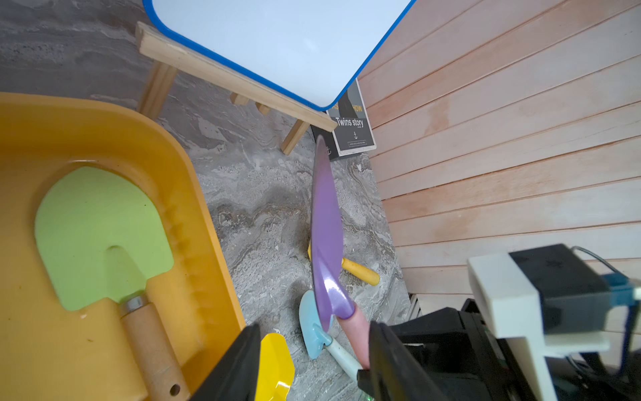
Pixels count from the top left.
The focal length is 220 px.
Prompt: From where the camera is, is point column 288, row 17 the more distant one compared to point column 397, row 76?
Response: no

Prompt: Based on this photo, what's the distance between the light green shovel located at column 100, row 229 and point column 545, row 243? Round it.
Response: about 29 inches

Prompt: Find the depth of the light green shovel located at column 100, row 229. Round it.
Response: about 7 inches

